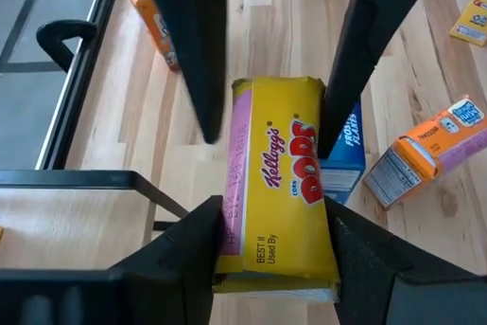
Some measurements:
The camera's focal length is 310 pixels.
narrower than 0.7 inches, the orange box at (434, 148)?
no

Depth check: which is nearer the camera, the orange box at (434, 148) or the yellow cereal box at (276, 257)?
the yellow cereal box

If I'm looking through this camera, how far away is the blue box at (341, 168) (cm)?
23.8 centimetres

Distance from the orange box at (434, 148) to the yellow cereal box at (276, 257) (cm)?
20.4 centimetres

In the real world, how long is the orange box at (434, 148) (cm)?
12.6 centimetres

